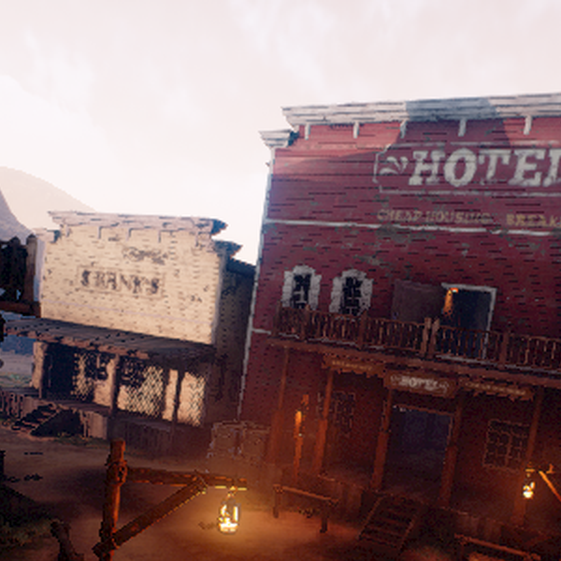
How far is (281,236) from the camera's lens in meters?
22.5

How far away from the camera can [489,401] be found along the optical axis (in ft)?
57.4

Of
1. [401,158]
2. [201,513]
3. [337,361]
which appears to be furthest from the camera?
[401,158]

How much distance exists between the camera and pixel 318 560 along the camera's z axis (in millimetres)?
12605

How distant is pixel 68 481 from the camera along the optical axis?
1687cm

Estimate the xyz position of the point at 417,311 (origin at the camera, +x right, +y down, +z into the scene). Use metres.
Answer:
(4.36, 1.03, 18.64)

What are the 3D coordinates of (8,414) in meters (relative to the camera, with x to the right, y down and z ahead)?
(-11.42, 5.84, 26.02)

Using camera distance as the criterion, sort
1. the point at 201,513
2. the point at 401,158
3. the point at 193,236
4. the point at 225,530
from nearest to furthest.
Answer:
1. the point at 225,530
2. the point at 201,513
3. the point at 401,158
4. the point at 193,236

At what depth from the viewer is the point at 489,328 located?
17826 mm

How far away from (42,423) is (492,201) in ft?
58.5

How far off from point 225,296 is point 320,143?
21.7 feet

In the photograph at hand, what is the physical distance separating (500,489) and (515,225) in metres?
8.02

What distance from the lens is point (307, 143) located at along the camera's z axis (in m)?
22.5

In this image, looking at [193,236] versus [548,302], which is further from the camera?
[193,236]

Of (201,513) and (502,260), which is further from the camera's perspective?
(502,260)

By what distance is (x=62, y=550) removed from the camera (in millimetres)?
10682

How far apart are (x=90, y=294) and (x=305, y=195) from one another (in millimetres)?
10925

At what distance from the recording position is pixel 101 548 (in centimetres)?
677

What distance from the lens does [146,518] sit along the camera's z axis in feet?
22.5

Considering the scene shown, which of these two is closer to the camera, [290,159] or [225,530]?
[225,530]

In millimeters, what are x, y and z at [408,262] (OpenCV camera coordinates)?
(4241, -478, 19716)

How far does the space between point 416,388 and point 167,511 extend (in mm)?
9959

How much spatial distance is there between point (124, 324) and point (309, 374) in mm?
9009
